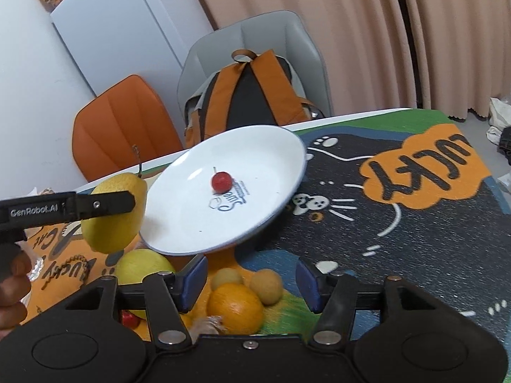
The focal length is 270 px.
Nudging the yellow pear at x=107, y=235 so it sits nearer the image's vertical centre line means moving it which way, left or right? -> right
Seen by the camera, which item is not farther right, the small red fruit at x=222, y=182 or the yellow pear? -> the yellow pear
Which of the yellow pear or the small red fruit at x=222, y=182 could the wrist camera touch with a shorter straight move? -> the yellow pear
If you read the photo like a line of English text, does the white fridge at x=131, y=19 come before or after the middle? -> before
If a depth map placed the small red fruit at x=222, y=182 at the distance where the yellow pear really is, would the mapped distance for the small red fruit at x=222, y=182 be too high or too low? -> too low
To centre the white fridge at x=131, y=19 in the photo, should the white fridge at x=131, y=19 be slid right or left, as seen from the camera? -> right
